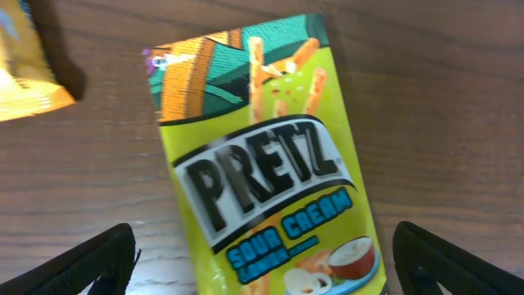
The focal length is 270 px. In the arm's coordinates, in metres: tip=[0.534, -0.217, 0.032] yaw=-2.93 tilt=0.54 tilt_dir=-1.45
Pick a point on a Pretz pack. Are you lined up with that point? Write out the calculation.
Pretz pack: at (262, 164)
Spot straight below the gripper: (258, 239)
Gap right in the image ≈ 0.002 m
Gap up in the image ≈ 0.028 m
Image right, in the arm's axes = (cos(yaw), sin(yaw)) = (cos(-2.93), sin(-2.93)) = (-0.978, -0.210)
Image up, in the arm's axes = (-sin(yaw), cos(yaw)) = (0.210, -0.978)
Move = gap right × image right + gap up × image up = 0.002 × (-0.978, -0.210) + 0.028 × (0.210, -0.978) = (0.004, -0.028) m
Target = tip + move = (0.534, -0.217) + (0.004, -0.028) = (0.538, -0.245) m
Length of the move = √(0.004² + (-0.028)²) = 0.028 m
Lined up (within 0.02 m)? 0.028 ≥ 0.02, so no
